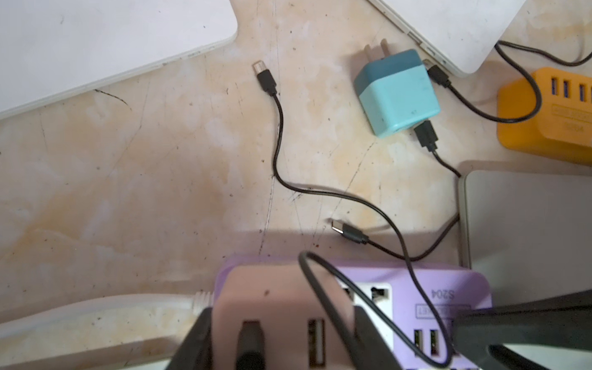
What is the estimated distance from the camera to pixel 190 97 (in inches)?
7.17

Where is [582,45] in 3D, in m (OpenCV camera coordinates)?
(0.241, -0.111, 0.244)

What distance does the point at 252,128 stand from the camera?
188 millimetres

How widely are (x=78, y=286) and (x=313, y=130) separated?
171 millimetres

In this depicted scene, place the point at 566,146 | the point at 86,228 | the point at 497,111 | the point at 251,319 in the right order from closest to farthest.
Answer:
the point at 251,319
the point at 86,228
the point at 566,146
the point at 497,111

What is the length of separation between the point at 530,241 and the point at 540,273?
20mm

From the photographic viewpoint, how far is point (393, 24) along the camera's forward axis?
0.215 metres

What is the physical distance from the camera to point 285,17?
0.199 meters

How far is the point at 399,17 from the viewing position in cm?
20.5

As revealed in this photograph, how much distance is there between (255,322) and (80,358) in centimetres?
14.6

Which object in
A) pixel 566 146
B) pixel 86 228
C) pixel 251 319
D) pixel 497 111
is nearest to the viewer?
pixel 251 319

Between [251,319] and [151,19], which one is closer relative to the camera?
[251,319]

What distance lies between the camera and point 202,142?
0.595 ft

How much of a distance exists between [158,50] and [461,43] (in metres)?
0.213

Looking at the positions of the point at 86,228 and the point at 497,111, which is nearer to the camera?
the point at 86,228

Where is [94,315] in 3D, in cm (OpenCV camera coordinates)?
(-11.7, 7.1, 16.3)

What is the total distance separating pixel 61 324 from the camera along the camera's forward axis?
0.524ft

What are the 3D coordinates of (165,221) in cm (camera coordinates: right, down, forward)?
(-8.2, 2.1, 17.4)

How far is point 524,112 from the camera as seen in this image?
8.01 inches

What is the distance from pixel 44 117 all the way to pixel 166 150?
7.7cm

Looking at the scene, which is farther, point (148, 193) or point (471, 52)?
point (471, 52)

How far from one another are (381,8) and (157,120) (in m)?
0.179

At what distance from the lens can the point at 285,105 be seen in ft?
0.636
